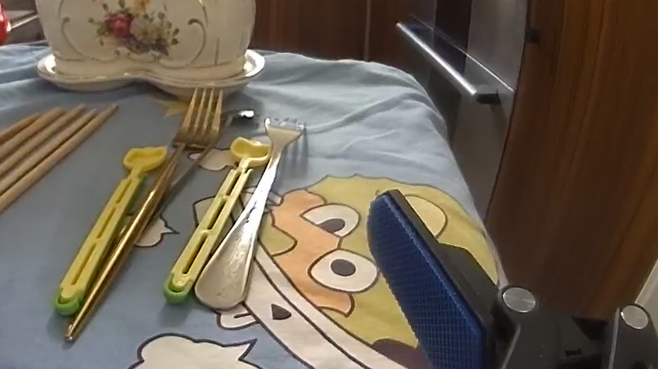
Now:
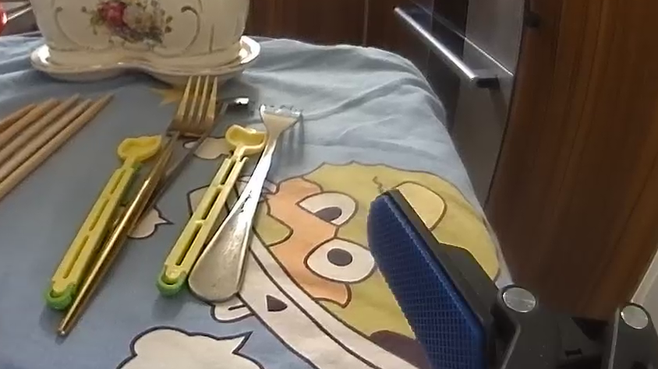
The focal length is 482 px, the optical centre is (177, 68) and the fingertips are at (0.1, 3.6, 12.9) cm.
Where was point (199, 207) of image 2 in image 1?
[204, 217]
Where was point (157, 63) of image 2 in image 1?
[163, 75]
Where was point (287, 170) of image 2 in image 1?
[291, 182]
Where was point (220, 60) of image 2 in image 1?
[225, 73]
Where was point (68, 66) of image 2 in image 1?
[73, 76]
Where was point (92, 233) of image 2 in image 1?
[99, 241]
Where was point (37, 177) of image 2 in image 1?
[43, 186]
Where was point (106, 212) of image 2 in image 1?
[113, 221]
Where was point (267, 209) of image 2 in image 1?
[272, 220]
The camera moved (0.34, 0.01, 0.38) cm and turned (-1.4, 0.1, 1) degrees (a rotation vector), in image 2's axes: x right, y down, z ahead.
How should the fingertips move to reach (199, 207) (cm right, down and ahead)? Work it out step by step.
Same point in image 1: (204, 217)
Lens distortion: small
Without the rotation = (204, 217) rotated by (1.4, -0.1, -1) degrees = (205, 204)
Shift in x = 205 - 199 = 6 px, too small to triangulate
Depth by eye ~ 20.7 cm
Right of the camera = (x - centre x) * depth / focal length = (199 - 177) * 20.7 / 482 = 0.9 cm
Down from the camera = (y - centre y) * depth / focal length = (207 - 68) * 20.7 / 482 = 6.0 cm
From the fingertips = (right, down, depth) - fingertips = (0.9, 6.0, 20.7) - (0.1, 3.6, 12.9) = (0.8, 2.4, 7.8) cm
Would closing now pinch that exact spot? no
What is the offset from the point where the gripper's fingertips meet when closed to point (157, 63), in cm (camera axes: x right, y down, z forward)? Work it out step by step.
Same point in image 1: (163, 75)
Lens distortion: small
Without the rotation = (163, 75) rotated by (1.4, -0.1, -1) degrees = (162, 63)
Shift in x = 162 - 157 = 5 px, too small to triangulate
Depth by eye ~ 35.2 cm
Right of the camera = (x - centre x) * depth / focal length = (157 - 177) * 35.2 / 482 = -1.5 cm
Down from the camera = (y - centre y) * depth / focal length = (63 - 68) * 35.2 / 482 = -0.4 cm
From the fingertips = (right, down, depth) - fingertips = (-1.5, -0.4, 35.2) - (0.1, 3.6, 12.9) = (-1.6, -4.0, 22.3) cm
Would closing now pinch that exact spot? no
